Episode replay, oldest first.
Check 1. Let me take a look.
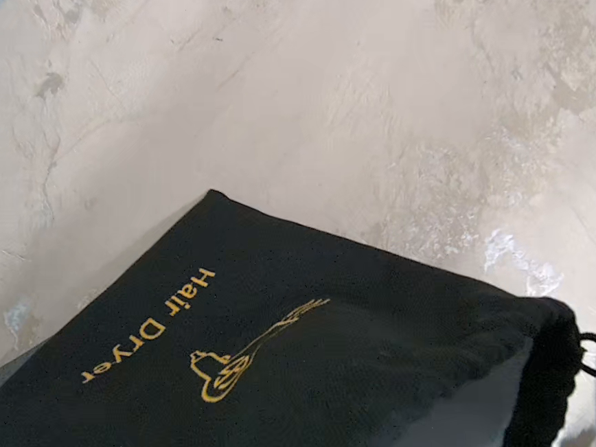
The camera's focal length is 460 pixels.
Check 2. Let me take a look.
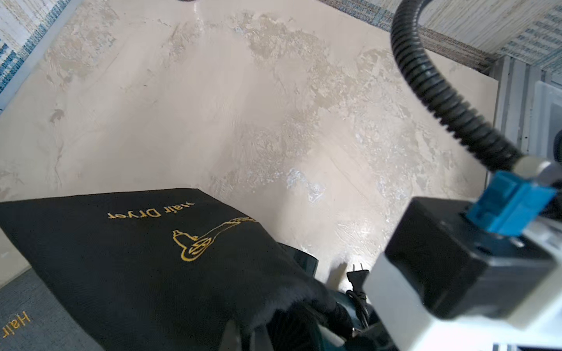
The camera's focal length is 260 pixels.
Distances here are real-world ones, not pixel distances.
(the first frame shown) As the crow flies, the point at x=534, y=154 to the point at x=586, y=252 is 7.9 centimeters.
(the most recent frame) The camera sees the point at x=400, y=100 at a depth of 47.3 centimeters.
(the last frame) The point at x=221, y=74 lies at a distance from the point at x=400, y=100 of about 30.1 centimeters.
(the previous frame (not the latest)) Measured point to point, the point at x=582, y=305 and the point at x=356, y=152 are 19.6 centimeters apart.
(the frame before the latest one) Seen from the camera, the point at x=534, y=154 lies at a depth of 36.2 centimeters.
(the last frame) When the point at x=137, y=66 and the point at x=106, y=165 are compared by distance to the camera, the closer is the point at x=106, y=165.
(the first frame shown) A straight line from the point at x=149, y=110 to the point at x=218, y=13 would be 9.4 centimeters long.
